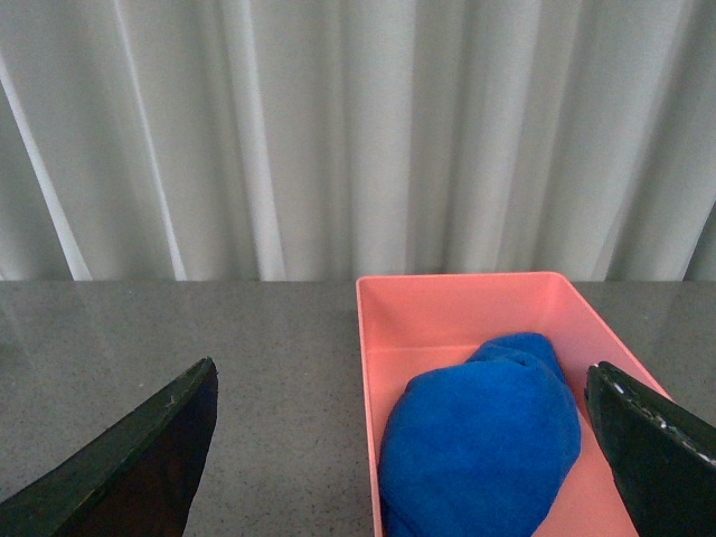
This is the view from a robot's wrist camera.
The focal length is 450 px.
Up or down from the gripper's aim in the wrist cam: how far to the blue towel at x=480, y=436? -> 21.5 cm down
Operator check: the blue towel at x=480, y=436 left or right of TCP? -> right
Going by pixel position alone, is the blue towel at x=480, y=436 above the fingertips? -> no
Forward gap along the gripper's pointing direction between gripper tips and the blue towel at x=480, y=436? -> approx. 16.2 cm
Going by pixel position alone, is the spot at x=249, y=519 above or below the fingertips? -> below
